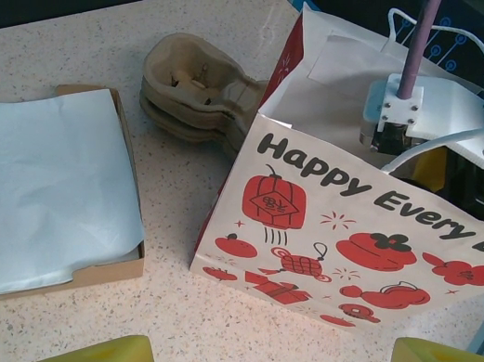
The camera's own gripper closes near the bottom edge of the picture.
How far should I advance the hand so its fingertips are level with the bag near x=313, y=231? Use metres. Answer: 0.160m
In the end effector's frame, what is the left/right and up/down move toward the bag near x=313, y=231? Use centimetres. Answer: right by 2.9cm, down by 5.0cm
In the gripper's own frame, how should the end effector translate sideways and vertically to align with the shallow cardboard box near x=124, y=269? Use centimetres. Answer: left by 14.1cm, down by 12.5cm
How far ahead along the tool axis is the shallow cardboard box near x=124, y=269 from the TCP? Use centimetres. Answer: 21.7cm
